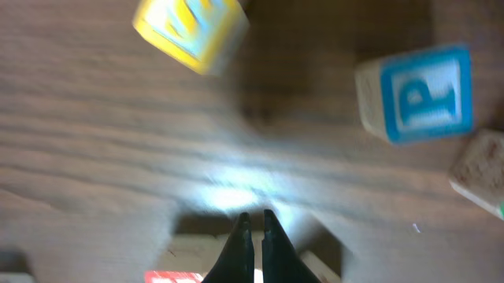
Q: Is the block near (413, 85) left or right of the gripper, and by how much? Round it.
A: right by 6 centimeters
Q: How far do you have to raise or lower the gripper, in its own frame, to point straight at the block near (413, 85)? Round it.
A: up by 5 centimeters
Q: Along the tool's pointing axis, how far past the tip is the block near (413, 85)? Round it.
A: 2 centimeters
